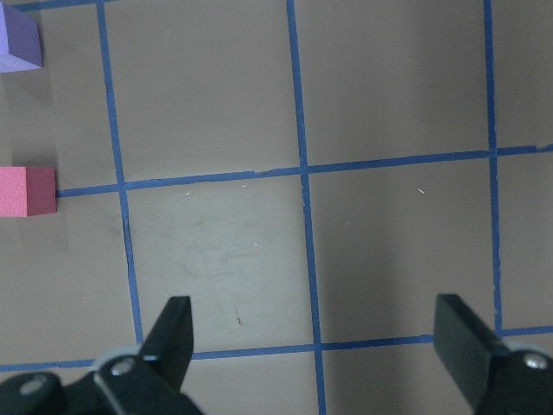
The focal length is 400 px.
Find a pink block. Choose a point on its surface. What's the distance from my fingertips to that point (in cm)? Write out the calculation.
Where the fingertips would meet: at (312, 304), depth: about 15.9 cm
Pink block: at (28, 188), depth: about 47.5 cm
Forward = object depth - fingertip depth = 47.5 - 15.9 = 31.6 cm
Right of the fingertips: about -31.3 cm
Down from the fingertips: about -6.0 cm
Straight-line distance = sqrt(forward^2 + right^2 + down^2) = sqrt(31.6^2 + (-31.3)^2 + (-6.0)^2) = 44.9 cm
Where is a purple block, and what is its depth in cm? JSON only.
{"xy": [20, 43], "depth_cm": 47.6}
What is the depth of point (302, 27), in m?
0.50
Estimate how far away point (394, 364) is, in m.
0.54
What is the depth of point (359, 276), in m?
0.53
